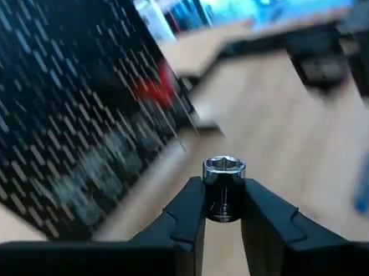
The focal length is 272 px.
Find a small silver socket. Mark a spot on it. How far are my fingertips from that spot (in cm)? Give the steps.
Where the fingertips would meet: pixel (221, 191), depth: about 11.0 cm
Small silver socket: pixel (223, 185), depth: about 9.5 cm
Forward = object depth - fingertip depth = 9.5 - 11.0 = -1.5 cm
Right of the fingertips: about 0.0 cm
Down from the fingertips: about -0.5 cm
Straight-line distance = sqrt(forward^2 + right^2 + down^2) = sqrt((-1.5)^2 + 0.0^2 + (-0.5)^2) = 1.6 cm
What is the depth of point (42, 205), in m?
0.321
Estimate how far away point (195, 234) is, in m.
0.062
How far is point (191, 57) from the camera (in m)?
0.859
